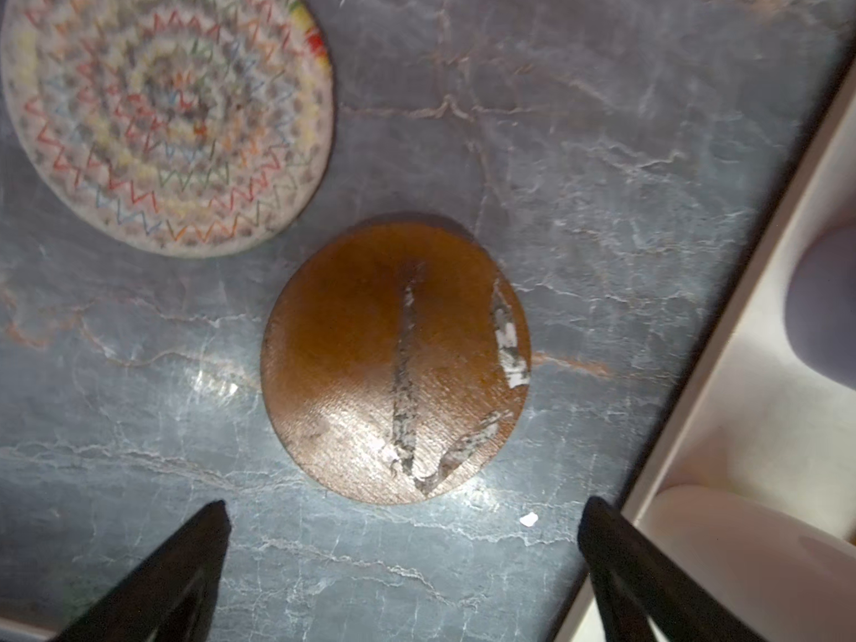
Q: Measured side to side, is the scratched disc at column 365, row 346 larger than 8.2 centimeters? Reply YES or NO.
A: YES
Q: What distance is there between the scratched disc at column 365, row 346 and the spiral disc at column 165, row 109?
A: 10.6 centimeters
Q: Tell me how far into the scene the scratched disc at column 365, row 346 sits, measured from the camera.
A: 14.8 centimeters
